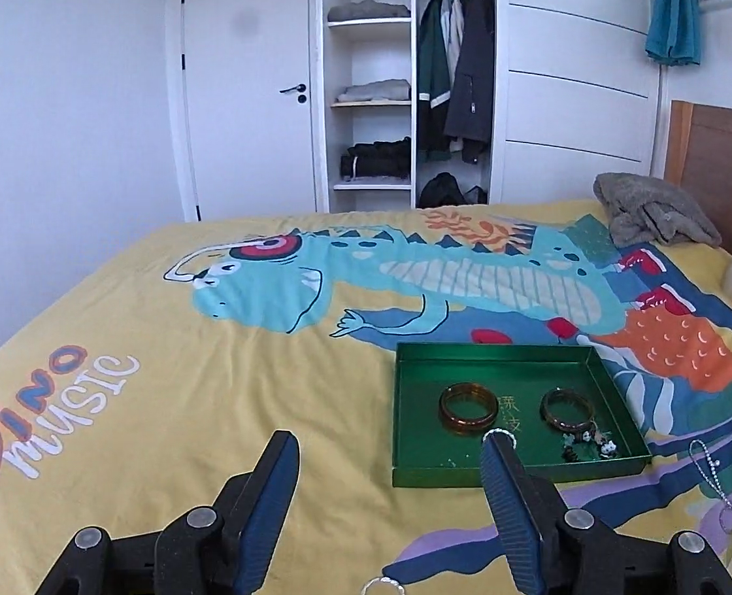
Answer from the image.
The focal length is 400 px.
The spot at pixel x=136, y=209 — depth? 204.2 cm, roughly.
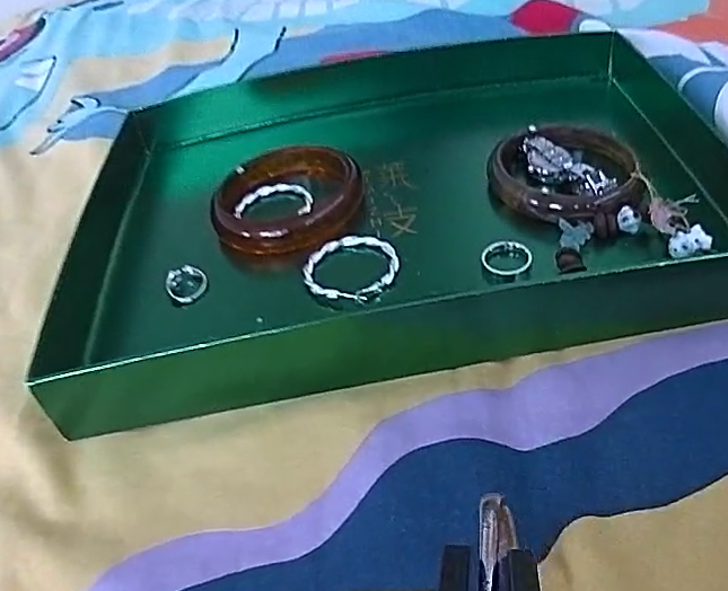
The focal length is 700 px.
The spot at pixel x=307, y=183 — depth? 34.8 cm, roughly.
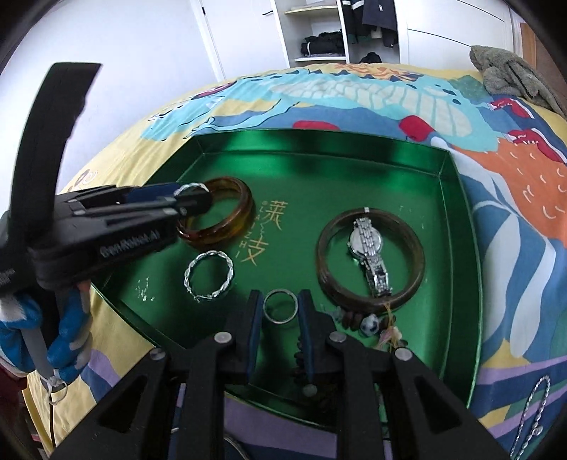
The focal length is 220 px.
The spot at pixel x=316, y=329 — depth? 8.5 cm, roughly.
